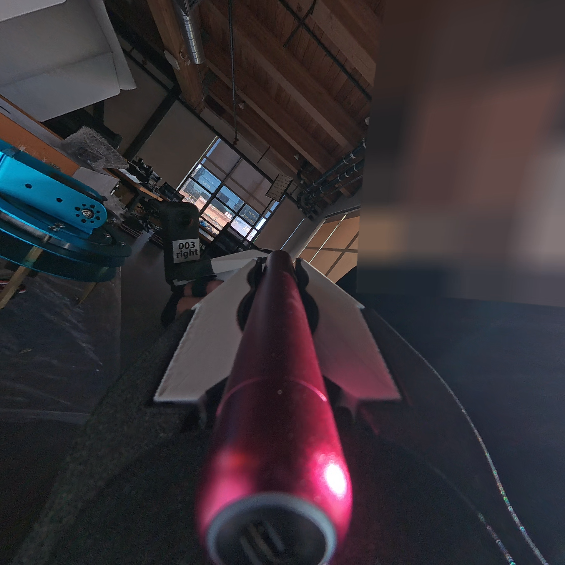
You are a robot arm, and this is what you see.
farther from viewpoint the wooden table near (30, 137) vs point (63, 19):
point (63, 19)
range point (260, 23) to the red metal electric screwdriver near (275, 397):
472.0 centimeters
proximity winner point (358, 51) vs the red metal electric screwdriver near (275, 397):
the red metal electric screwdriver near (275, 397)
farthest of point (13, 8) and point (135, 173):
point (135, 173)
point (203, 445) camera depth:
5.0 centimeters
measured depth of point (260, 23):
319.0 centimeters
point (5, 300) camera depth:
17.3 centimeters
